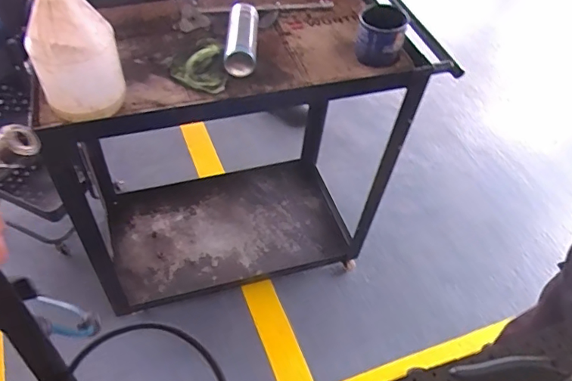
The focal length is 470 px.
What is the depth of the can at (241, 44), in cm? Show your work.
Endpoints: (243, 3), (238, 77)
Actual size ≈ 16.7 cm
Size in the image = √((243 − 238)² + (77 − 3)²) = 74 px
Distance = focal length × actual size ÷ size in the image = 470 × 16.7 ÷ 74 = 106.1 cm
